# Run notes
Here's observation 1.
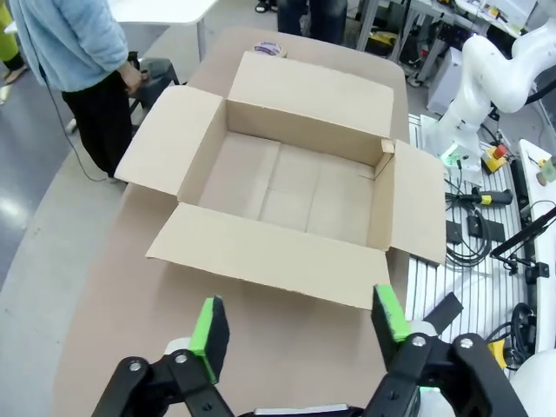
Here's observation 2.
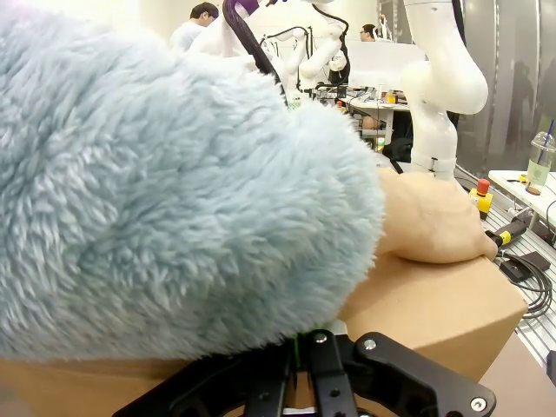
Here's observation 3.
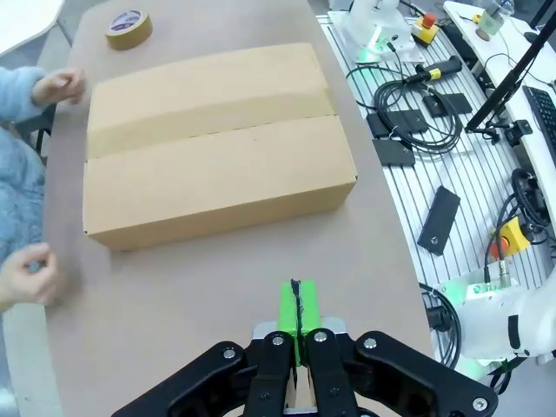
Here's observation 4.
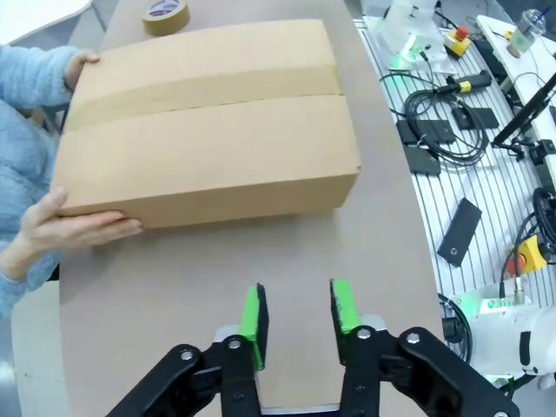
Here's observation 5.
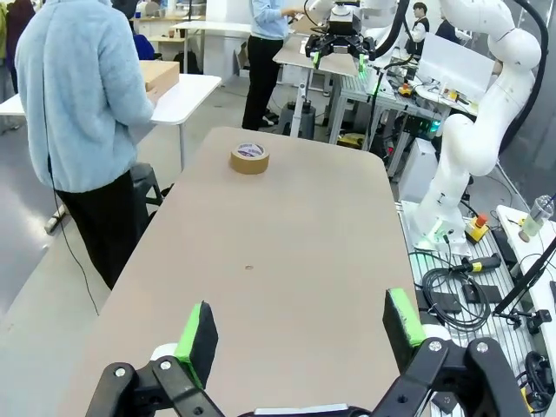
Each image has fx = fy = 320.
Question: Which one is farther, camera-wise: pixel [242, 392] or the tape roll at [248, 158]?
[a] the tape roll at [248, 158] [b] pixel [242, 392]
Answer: a

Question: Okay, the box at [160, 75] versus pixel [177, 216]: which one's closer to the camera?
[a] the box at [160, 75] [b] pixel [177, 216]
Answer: b

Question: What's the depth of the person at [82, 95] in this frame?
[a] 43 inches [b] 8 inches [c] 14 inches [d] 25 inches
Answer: d

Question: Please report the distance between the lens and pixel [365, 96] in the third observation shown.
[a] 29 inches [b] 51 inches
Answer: a

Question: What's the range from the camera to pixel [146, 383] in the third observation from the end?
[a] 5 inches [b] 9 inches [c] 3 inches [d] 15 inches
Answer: d

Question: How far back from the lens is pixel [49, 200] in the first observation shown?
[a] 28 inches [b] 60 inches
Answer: b

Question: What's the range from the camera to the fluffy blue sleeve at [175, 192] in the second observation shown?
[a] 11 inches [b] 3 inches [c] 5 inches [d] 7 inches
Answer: b

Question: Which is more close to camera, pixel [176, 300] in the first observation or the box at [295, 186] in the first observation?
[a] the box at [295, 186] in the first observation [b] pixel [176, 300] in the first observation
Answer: b

